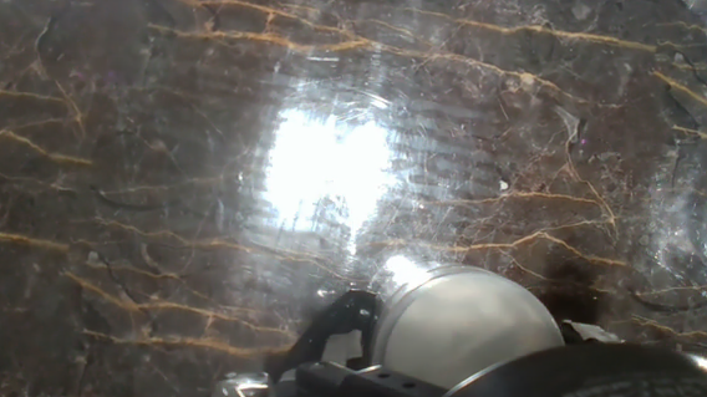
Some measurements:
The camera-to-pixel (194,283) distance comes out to 26.5 cm.
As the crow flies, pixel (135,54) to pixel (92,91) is 2.7 cm.
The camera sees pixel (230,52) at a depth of 27.3 cm.
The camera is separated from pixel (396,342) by 19.3 cm.
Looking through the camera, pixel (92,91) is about 27.1 cm away.
